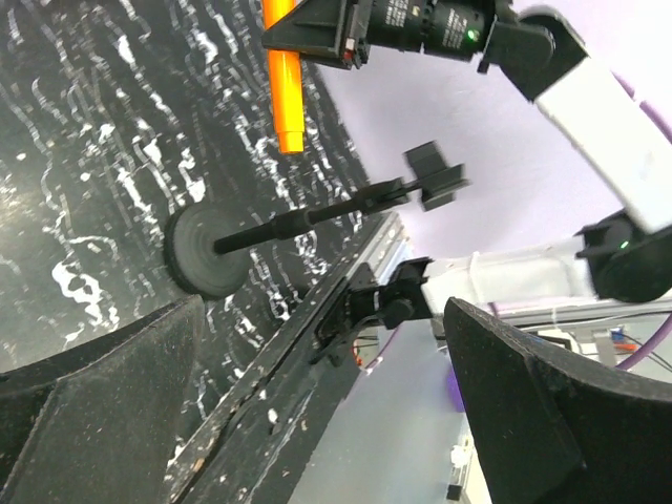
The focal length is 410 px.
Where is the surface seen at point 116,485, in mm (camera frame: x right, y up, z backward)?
(-46, -50, -88)

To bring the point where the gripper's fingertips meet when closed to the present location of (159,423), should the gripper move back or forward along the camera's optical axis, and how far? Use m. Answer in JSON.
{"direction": "back", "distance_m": 0.039}

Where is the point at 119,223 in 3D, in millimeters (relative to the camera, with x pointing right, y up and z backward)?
(-195, 30, -381)

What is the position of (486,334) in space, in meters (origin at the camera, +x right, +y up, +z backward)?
(0.043, -0.021, -0.111)

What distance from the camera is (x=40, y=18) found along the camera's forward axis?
36.0cm

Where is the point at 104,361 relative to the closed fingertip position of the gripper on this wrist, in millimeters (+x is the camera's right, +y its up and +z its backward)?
(-45, -4, 65)

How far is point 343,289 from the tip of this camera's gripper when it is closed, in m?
0.509

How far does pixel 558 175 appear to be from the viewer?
70.3cm

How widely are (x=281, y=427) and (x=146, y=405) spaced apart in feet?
1.405

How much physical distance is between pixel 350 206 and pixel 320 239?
0.990ft

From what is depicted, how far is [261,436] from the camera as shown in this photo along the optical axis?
0.469m

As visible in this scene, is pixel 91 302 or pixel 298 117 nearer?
pixel 91 302

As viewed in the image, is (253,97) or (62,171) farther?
(253,97)

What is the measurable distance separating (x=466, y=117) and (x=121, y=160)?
1.829ft

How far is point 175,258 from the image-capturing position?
0.411 m

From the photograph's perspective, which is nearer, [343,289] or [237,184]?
[237,184]

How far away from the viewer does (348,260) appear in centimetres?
69.0

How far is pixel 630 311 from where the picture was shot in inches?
28.71

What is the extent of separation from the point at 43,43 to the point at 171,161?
14.5 centimetres

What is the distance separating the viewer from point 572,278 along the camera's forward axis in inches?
17.82

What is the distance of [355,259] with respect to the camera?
2.326ft

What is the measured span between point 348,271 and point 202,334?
1.006ft

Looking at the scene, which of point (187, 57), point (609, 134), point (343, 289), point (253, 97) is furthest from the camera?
point (343, 289)

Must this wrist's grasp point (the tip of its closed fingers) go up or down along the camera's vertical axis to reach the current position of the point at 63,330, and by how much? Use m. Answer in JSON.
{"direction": "down", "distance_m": 0.042}

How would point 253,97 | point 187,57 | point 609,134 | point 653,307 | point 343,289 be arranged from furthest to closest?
1. point 653,307
2. point 343,289
3. point 253,97
4. point 187,57
5. point 609,134

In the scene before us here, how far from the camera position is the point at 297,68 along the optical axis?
40.7cm

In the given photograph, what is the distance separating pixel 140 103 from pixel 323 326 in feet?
1.188
